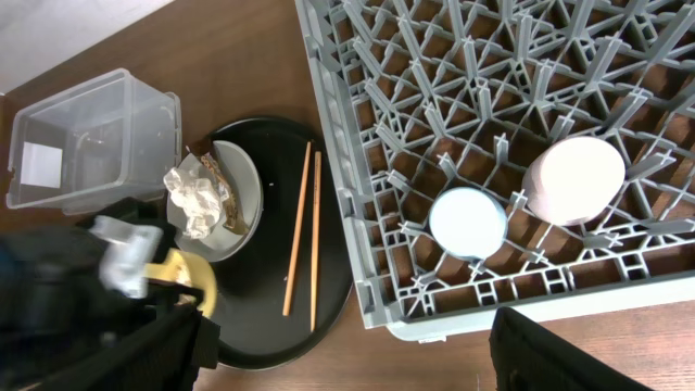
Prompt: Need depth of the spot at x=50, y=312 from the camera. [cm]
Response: 24 centimeters

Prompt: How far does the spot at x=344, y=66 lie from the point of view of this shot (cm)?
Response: 48 centimeters

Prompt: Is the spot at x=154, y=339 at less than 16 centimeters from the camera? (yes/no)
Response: Yes

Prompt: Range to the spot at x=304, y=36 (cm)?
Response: 41 centimeters

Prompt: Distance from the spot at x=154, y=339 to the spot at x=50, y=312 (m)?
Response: 0.24 meters

